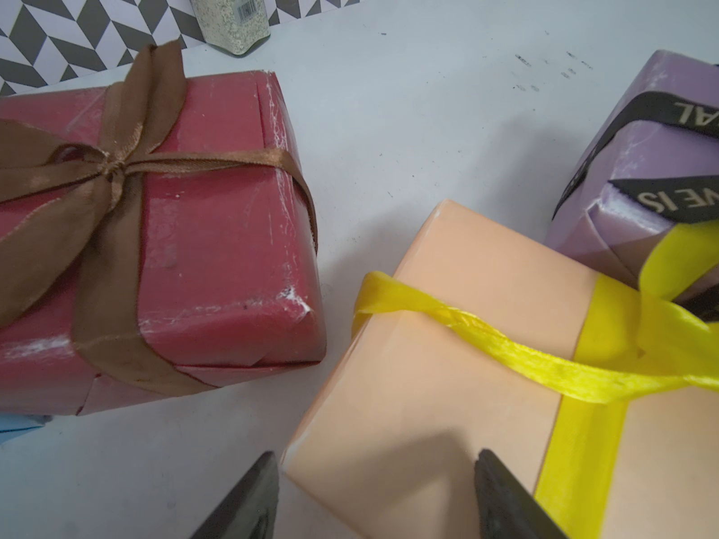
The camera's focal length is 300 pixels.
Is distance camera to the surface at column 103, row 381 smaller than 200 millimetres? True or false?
True.
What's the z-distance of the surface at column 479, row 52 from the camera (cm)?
That's 32.3 centimetres.
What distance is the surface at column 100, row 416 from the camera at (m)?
It's 0.152 metres away.
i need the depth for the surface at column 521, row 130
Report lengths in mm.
The camera is 267 millimetres from the surface at column 521, row 130.
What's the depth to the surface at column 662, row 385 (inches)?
The surface at column 662, row 385 sits about 4.0 inches away.
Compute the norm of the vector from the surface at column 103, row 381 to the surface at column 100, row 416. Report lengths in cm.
Roughly 6.2 centimetres.
